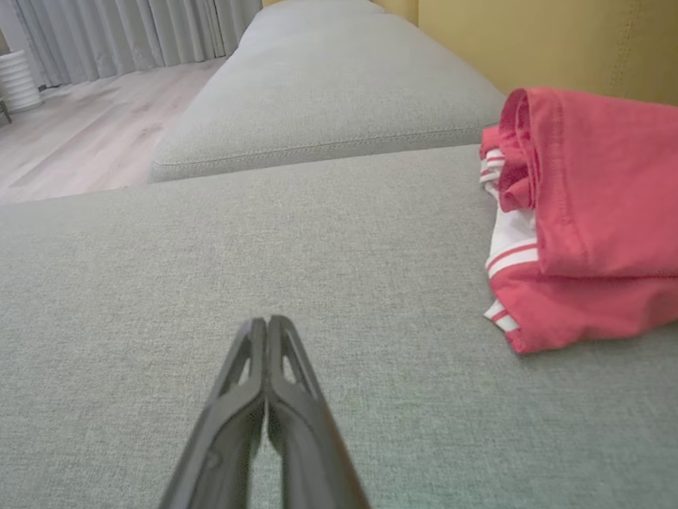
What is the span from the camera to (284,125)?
0.61 meters

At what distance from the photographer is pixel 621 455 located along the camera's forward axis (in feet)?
0.55

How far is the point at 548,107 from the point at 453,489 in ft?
0.65

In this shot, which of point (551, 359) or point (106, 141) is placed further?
point (106, 141)

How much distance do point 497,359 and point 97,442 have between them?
18.6cm

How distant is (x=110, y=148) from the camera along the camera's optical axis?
71.32 inches

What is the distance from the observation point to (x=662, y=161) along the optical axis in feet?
0.77

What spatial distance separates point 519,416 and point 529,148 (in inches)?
5.73

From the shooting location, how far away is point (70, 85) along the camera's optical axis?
338.9cm

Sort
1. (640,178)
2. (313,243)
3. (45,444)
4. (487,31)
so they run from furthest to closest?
(487,31), (313,243), (640,178), (45,444)

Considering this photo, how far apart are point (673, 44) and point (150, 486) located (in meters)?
0.63

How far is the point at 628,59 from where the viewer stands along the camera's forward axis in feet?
1.75

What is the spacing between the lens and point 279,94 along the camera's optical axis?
689mm

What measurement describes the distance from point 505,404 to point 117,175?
64.26 inches

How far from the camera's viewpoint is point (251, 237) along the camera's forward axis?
29.4 cm

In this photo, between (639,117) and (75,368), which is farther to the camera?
(639,117)

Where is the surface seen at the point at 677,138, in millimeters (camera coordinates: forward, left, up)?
(239, -164, 56)

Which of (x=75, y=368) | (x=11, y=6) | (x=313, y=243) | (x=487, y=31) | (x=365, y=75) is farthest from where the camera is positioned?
(x=11, y=6)

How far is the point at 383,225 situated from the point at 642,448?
17.8 centimetres

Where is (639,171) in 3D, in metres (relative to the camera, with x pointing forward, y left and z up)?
(0.234, -0.143, 0.039)

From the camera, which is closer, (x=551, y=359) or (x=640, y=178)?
(x=551, y=359)

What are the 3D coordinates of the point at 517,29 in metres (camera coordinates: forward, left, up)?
(0.727, -0.266, 0.339)

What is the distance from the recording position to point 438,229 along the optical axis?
0.29m
